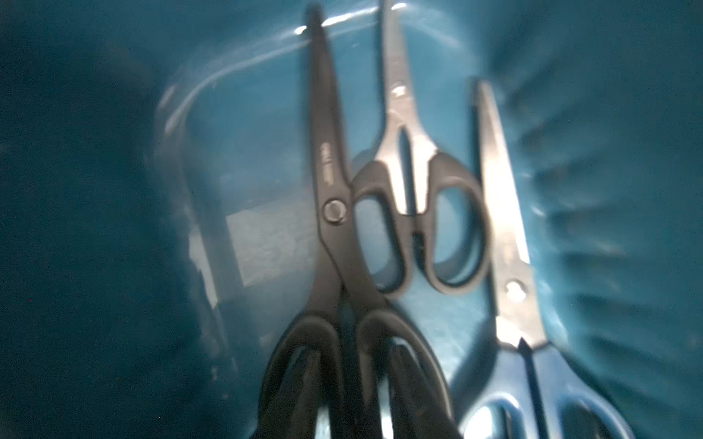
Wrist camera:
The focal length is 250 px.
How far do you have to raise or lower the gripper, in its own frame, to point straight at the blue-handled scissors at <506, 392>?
11 mm down.

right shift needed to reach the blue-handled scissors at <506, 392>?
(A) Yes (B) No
(A)

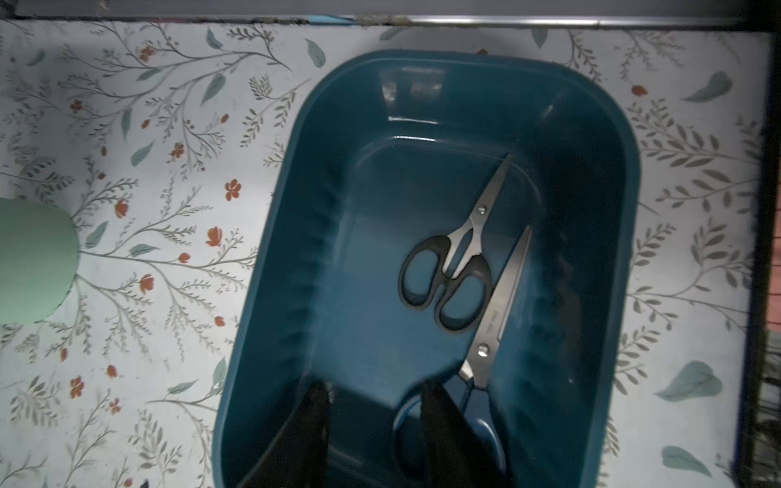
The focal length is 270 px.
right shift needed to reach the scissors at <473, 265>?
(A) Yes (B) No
(A)

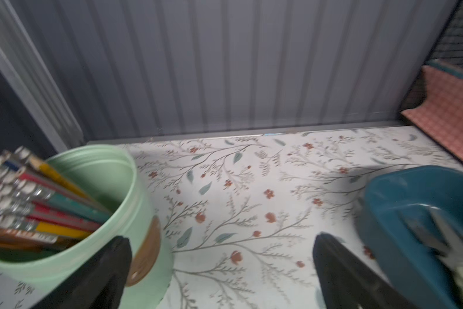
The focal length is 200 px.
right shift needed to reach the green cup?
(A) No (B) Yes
(A)

